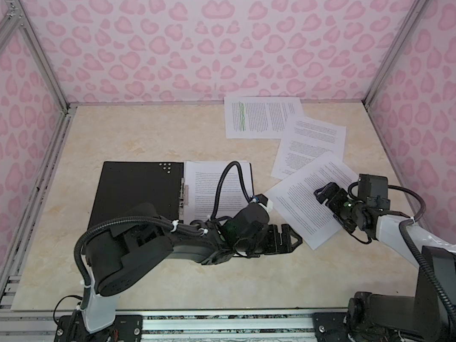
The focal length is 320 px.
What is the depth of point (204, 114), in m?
1.21
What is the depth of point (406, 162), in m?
1.07
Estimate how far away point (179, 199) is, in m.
0.96
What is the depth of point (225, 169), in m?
0.73
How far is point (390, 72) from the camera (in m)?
1.13
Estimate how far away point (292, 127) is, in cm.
115.3
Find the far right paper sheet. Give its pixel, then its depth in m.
(307, 143), 1.110 m
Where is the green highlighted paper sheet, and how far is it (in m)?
(245, 118), 1.190 m
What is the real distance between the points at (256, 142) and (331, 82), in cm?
38.9
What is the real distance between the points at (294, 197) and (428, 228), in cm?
41.0
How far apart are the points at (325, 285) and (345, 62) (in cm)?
74.2
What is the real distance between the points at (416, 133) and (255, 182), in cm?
54.1
